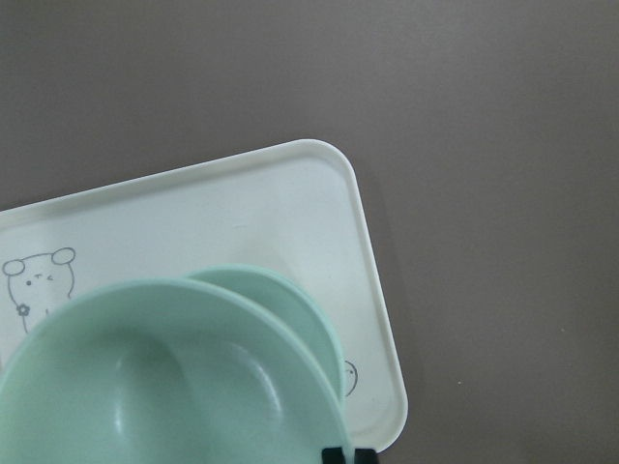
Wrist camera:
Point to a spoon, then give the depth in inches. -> Not in the image
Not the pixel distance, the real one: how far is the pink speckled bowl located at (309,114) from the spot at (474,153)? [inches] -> No pink speckled bowl visible
Locate the held bowl with one point. -> (164,377)
In this image, is the spot at (385,415) over 20 inches away from the camera? -> No
